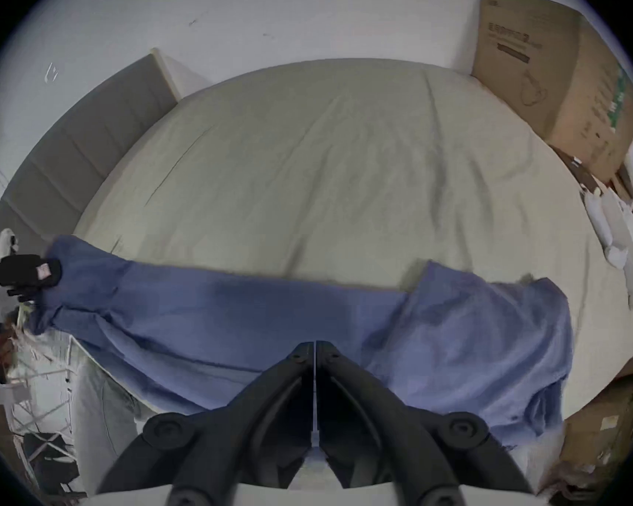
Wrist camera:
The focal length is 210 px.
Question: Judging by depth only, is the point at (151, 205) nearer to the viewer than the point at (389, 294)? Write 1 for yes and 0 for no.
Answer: 0

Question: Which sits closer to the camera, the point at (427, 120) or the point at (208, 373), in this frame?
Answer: the point at (208, 373)

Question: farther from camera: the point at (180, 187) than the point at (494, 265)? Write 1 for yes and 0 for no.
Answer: 1

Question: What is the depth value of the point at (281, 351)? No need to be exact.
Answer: around 15 centimeters

